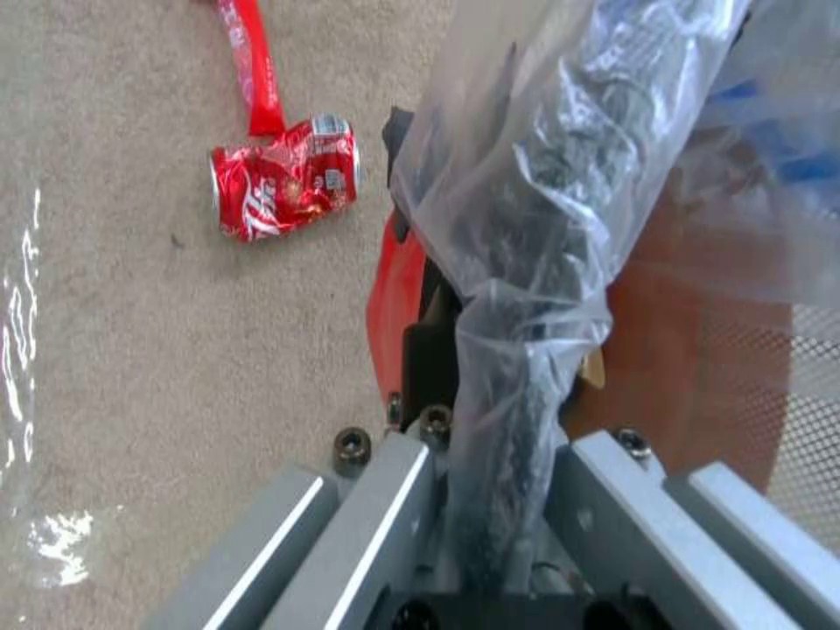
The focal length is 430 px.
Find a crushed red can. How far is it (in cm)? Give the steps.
Pixel: (272, 189)
Edge pixels: (213, 202), (358, 156)
Apparent size = sqrt((358 - 213)^2 + (202 - 156)^2) = 152 px
Actual size ≈ 12.5 cm
Distance = focal length * actual size / apparent size = 430 * 12.5 / 152 = 35.4 cm
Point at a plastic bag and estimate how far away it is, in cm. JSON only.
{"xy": [558, 112], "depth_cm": 7.8}
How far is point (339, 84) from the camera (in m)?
0.43
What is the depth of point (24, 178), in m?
0.33
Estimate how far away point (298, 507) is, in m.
0.08
